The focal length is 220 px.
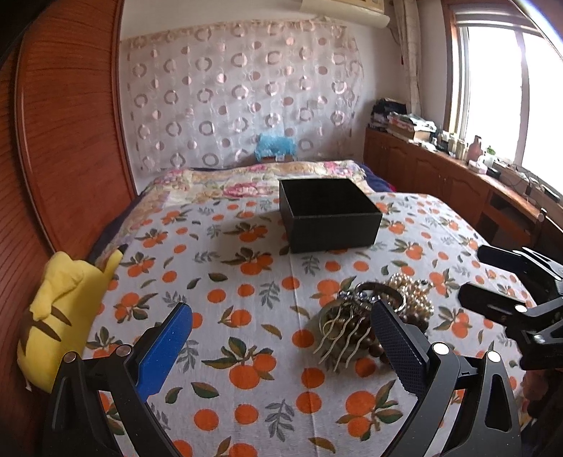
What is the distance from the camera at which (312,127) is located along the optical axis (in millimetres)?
2024

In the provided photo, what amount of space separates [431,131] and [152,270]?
2.10 meters

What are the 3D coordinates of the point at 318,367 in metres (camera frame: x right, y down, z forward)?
(0.033, 0.125, 0.169)

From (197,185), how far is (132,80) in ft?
4.87

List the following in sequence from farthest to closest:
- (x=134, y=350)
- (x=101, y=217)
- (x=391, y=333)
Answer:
(x=101, y=217)
(x=391, y=333)
(x=134, y=350)

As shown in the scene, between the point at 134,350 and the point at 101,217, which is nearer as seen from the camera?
the point at 134,350

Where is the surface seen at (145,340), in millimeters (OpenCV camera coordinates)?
(-55, 44, 68)

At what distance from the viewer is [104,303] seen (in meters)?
0.21

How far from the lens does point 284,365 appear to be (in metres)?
0.17

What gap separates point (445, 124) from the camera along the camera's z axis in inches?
56.70

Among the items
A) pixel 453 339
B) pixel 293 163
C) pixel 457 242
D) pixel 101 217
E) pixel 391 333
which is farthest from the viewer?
pixel 293 163

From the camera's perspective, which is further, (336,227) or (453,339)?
(336,227)

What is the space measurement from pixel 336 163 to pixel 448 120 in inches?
48.09

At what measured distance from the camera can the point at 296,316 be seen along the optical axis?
218 millimetres

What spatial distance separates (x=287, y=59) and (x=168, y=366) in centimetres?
225.3

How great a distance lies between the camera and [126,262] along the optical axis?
278 mm

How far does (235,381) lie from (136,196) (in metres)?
1.36

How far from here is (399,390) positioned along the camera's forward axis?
14.0 centimetres

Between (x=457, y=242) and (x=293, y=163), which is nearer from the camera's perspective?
(x=457, y=242)

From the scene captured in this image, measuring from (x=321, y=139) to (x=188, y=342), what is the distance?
7.252ft

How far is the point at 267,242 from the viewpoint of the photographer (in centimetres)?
32.2

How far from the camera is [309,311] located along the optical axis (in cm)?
22.2

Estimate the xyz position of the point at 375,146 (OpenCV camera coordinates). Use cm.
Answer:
(95.7, -84.9, 202.8)
